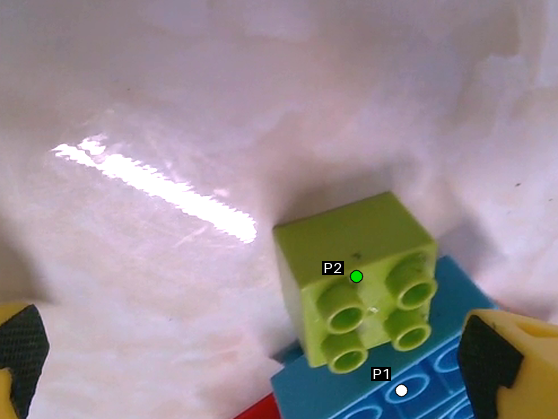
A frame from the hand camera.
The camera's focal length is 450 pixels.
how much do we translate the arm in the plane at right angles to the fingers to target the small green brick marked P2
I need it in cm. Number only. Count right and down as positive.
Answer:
(2.2, -1.0)
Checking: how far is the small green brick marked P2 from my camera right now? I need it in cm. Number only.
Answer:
9.3
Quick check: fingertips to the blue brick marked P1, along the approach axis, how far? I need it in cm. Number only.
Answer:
1.4
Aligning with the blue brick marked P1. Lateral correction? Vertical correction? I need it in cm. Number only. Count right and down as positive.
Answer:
(4.2, 3.8)
